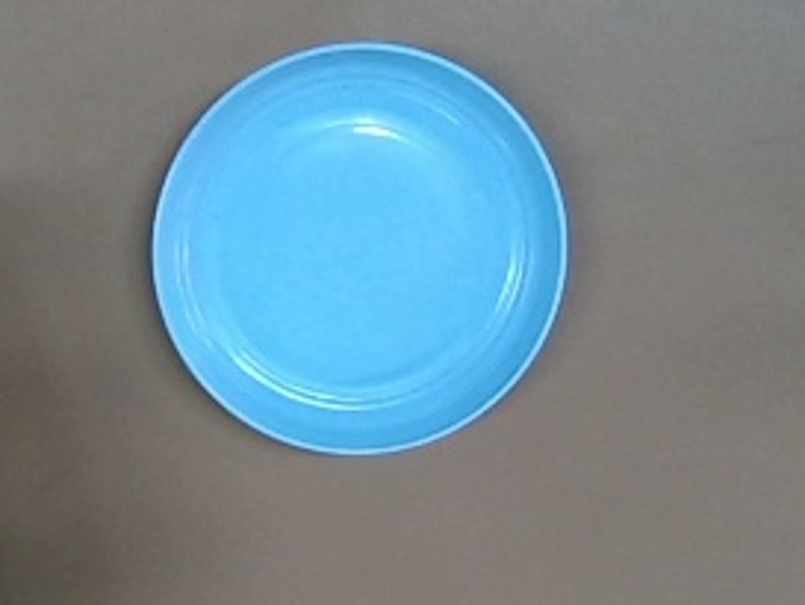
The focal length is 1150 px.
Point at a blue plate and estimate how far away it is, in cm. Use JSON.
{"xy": [361, 225], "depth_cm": 56.0}
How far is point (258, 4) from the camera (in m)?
0.547
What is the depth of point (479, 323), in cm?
56.8
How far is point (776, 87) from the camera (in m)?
0.559
